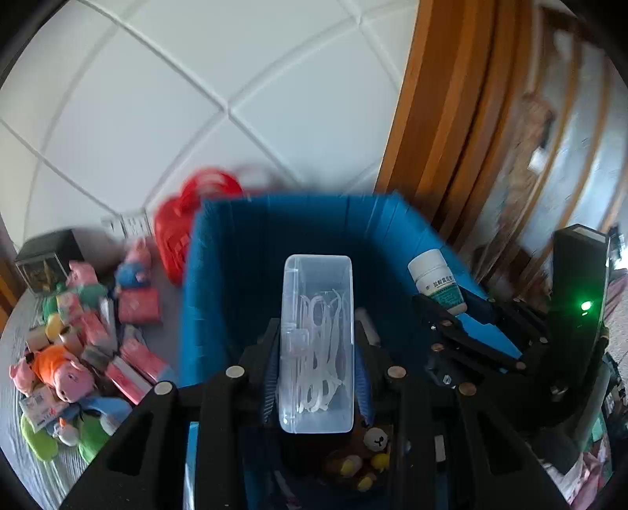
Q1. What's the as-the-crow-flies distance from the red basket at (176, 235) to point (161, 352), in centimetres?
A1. distance from the red basket at (176, 235) to point (161, 352) is roughly 26.7 centimetres

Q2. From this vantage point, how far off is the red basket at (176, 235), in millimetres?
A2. The red basket at (176, 235) is at a depth of 467 millimetres.

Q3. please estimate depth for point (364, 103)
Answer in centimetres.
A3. Point (364, 103) sits 53.5 centimetres from the camera.

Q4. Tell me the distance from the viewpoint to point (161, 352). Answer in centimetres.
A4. Relative to the camera, point (161, 352) sits at a depth of 44.0 centimetres.

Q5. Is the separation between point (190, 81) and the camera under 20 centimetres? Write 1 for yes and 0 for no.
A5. 0

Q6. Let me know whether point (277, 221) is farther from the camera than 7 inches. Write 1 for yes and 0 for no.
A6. 1

